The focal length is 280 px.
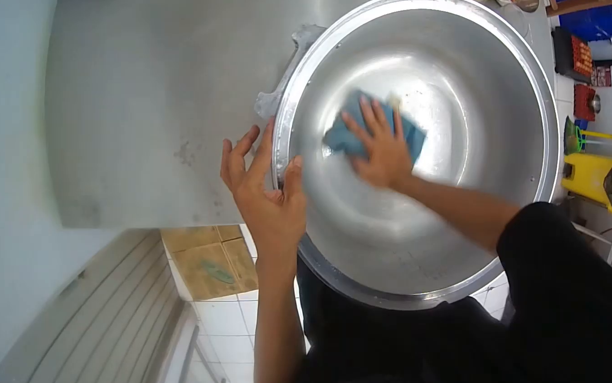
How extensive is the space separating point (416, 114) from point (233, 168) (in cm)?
39.8

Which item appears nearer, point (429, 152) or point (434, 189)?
point (434, 189)

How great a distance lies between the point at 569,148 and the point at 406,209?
1.954 meters

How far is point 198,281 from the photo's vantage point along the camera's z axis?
4.979ft

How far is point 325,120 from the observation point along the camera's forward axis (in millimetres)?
495

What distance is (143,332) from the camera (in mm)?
1068

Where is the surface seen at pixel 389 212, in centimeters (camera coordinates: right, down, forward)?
(18.8, 4.9, 61.2)

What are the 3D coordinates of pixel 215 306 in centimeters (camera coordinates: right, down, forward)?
(-59.4, 72.5, 160.1)

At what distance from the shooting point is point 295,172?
0.331 metres

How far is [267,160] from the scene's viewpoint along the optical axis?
304 millimetres

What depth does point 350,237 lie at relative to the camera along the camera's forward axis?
54.0cm

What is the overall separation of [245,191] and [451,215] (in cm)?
35.9

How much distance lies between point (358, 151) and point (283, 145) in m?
0.202

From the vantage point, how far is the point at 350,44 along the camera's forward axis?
40.8 cm

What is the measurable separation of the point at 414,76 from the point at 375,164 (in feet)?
0.664

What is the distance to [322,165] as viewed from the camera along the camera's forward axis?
52.1 cm

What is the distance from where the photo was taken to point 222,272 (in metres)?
1.499

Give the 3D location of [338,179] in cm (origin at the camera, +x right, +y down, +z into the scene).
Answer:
(6.4, -2.4, 54.3)

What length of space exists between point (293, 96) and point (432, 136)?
1.180ft

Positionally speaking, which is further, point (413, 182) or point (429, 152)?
point (429, 152)
